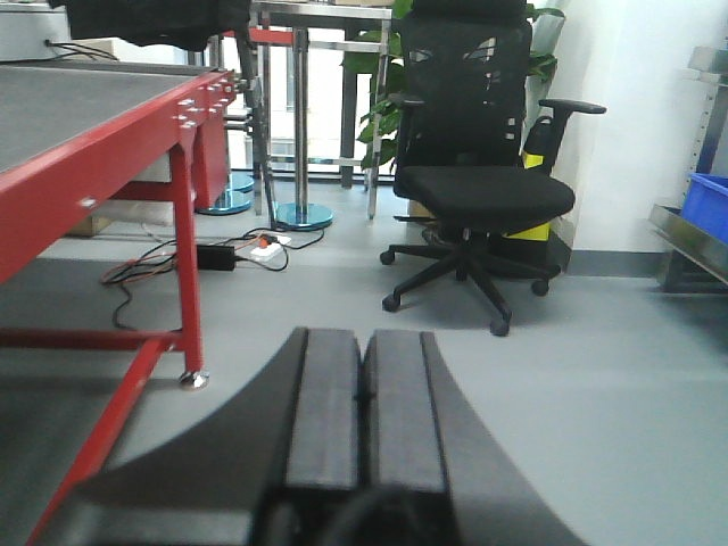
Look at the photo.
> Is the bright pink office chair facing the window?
The office chair is black, not bright pink.
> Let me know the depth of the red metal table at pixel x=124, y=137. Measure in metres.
0.85
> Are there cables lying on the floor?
Yes, there are.
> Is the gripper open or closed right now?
The gripper looks closed, with its two fingers together.
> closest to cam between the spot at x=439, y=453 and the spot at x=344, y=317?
spot at x=439, y=453
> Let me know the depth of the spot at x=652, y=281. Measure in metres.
2.25
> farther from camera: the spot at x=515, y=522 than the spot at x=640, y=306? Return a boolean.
False
